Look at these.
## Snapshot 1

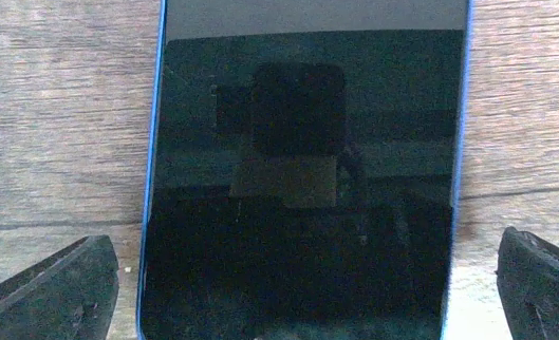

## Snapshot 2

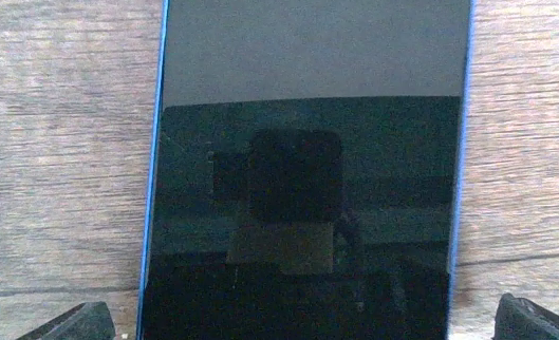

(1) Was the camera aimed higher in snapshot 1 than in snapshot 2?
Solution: no
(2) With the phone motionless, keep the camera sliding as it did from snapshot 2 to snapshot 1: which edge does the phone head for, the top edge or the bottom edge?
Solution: the top edge
